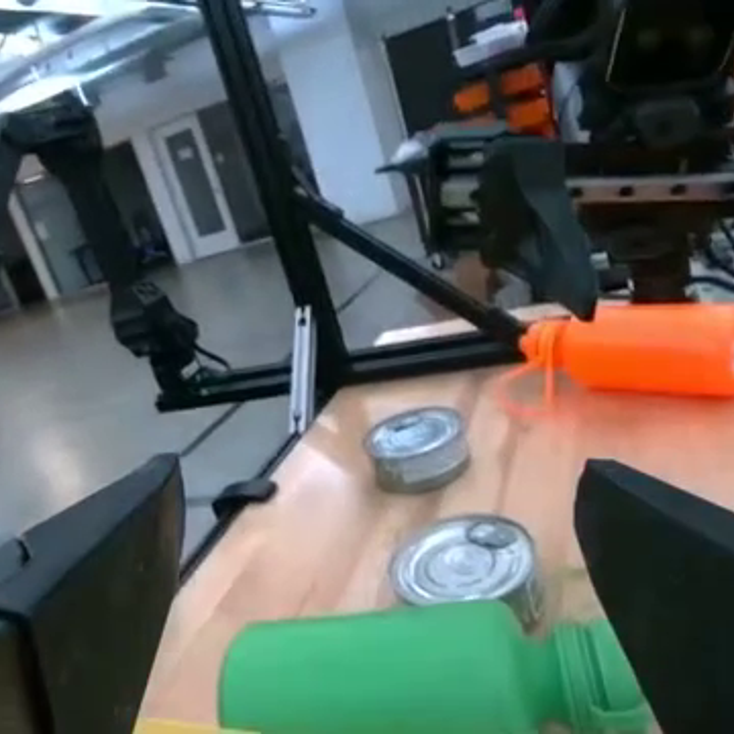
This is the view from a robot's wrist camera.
The gripper's remaining advance to be level with the can near (465,561) is 0.22 m.
To bring the tool in line with the can near (465,561), nudge it right.
